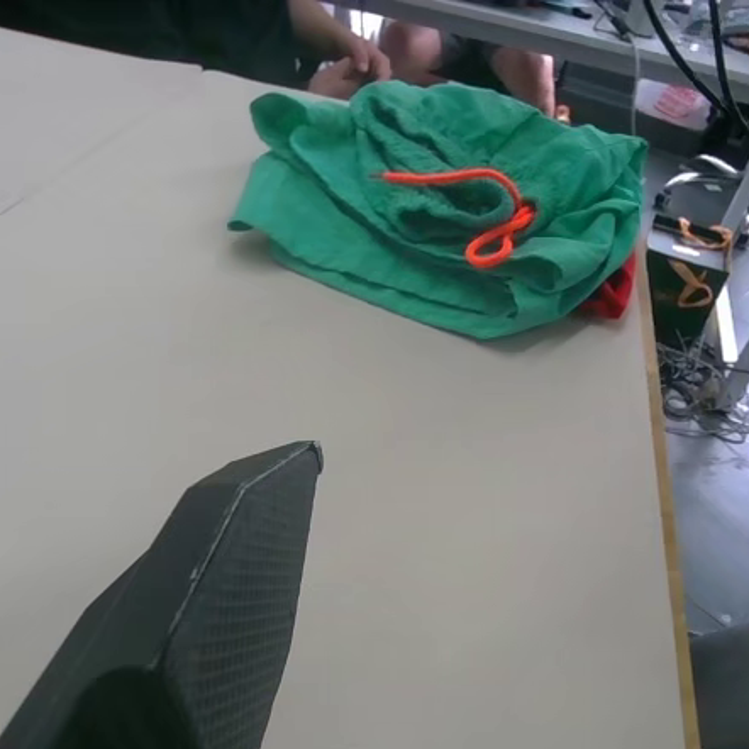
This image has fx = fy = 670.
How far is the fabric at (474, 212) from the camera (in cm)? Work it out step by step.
True span ≈ 23.3 cm
Opposite edges: (268, 146), (623, 260)
Span in pixels = √((623 - 268)² + (260 - 146)²) = 373 px
Depth = focal length · true span / span in pixels = 670 · 23.3 / 373 = 41.9 cm
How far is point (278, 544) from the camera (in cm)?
8.2
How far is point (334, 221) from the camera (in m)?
0.40
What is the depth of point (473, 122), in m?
0.48
